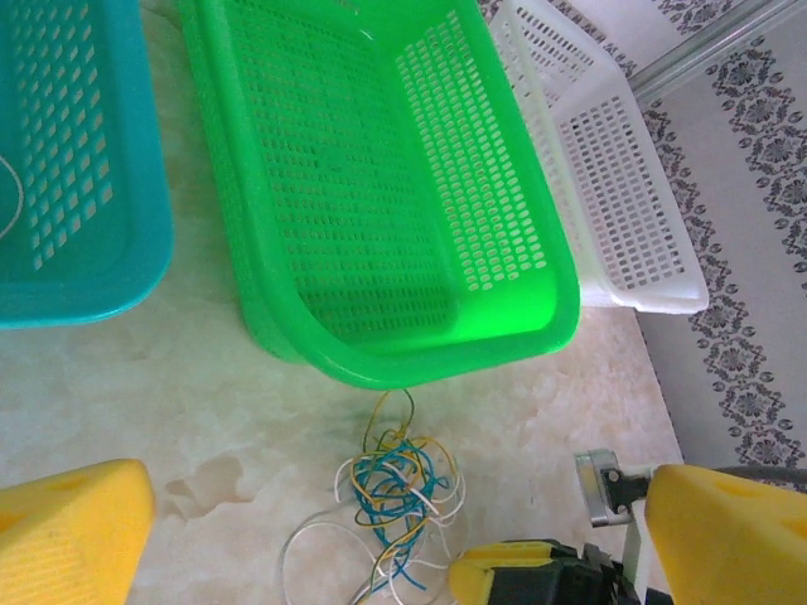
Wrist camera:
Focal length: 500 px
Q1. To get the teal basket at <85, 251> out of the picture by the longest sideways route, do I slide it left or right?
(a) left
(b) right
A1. (b) right

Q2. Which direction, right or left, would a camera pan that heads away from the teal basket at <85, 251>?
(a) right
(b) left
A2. (a) right

